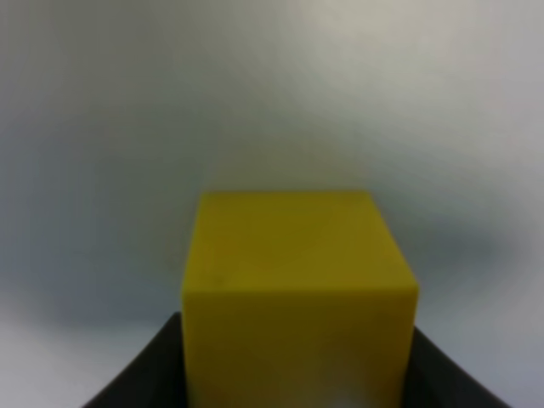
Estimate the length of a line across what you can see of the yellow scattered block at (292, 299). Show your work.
Actual size ≈ 4.1 cm
Endpoints: (183, 299), (416, 299)
Apparent size = 416 - 183 = 233 px
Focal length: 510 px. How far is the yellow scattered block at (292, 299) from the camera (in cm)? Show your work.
Distance = focal length * actual size / apparent size = 510 * 4.1 / 233 = 9.0 cm
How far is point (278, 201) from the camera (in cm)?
12.1
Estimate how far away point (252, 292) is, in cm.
8.8
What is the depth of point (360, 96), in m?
0.112
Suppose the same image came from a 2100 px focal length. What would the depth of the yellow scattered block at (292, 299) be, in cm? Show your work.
Distance = focal length * actual size / apparent size = 2100 * 4.1 / 233 = 37.0 cm
